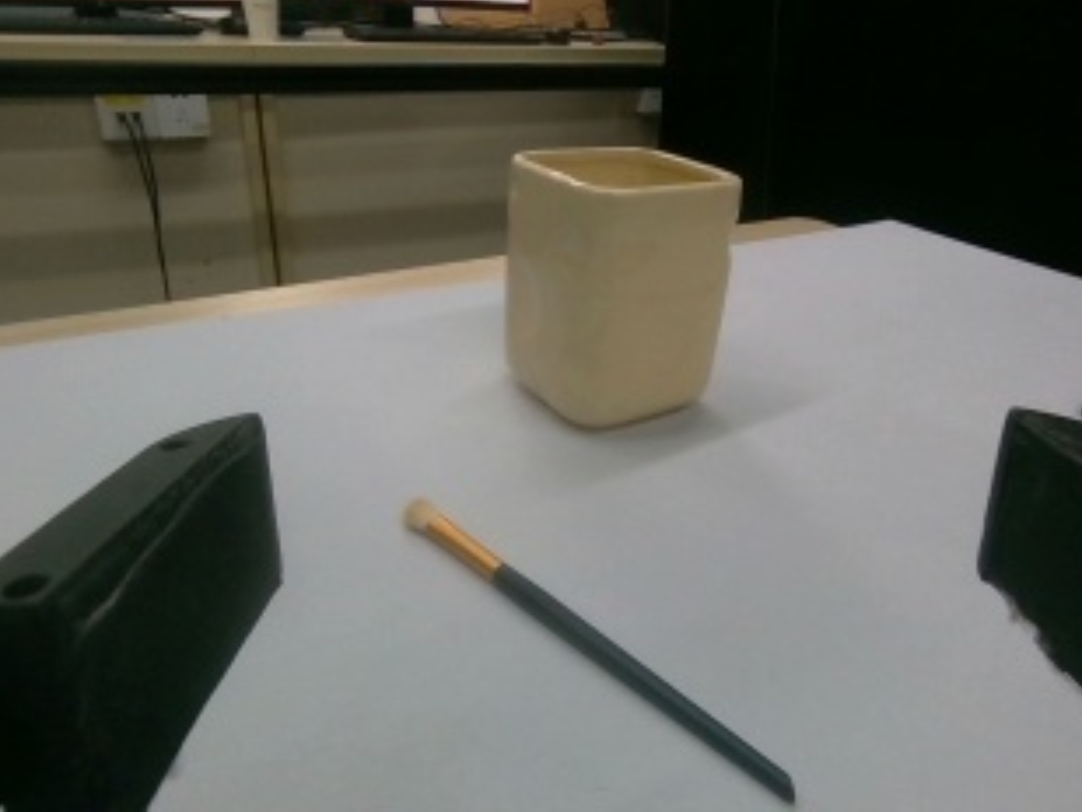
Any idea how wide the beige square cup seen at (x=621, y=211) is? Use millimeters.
95 mm.
